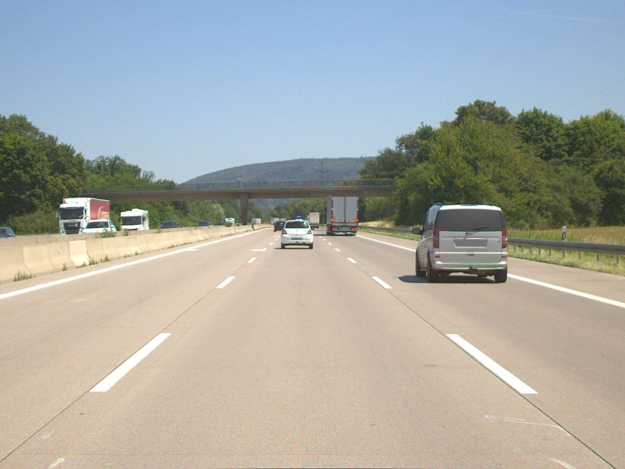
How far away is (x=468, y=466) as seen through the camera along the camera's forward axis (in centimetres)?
828

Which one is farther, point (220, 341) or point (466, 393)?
point (220, 341)

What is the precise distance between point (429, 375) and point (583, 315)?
28.7ft

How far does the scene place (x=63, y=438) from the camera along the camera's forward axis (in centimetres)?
931

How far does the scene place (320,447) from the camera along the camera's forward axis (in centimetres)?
900

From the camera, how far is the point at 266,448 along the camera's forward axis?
896 centimetres

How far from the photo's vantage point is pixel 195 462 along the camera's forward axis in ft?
27.8

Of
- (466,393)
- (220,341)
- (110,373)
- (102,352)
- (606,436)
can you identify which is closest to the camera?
(606,436)

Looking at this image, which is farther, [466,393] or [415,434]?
[466,393]

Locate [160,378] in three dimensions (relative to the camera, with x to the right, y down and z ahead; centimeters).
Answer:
(-145, 137, 1281)

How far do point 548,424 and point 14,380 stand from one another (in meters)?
5.21

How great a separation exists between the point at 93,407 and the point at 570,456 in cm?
423

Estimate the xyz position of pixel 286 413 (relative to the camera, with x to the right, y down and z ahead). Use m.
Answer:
(-0.20, 1.40, 10.52)

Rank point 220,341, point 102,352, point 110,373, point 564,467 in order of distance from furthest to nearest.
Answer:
point 220,341, point 102,352, point 110,373, point 564,467

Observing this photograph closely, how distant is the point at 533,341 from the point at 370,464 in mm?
9005

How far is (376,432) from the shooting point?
968cm

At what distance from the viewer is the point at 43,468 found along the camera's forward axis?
8.18 meters

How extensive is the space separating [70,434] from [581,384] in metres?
5.23

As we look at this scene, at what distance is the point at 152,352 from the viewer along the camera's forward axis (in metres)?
15.3

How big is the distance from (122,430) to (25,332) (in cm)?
858

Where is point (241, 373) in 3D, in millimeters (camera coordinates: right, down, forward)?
(-711, 1381, 13367)

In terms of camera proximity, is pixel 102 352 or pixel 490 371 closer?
pixel 490 371

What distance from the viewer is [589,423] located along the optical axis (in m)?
10.2
